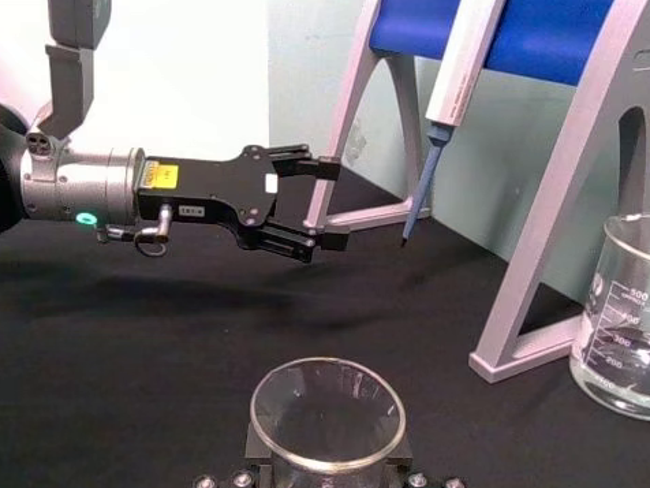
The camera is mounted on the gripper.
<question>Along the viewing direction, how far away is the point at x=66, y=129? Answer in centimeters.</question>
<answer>approximately 33.1cm</answer>
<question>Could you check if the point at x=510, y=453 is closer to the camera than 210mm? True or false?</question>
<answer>false</answer>
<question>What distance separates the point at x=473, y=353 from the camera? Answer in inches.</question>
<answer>approximately 16.0in</answer>
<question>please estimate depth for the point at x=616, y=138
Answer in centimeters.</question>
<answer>approximately 43.3cm</answer>
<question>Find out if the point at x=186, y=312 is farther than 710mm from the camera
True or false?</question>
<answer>false</answer>
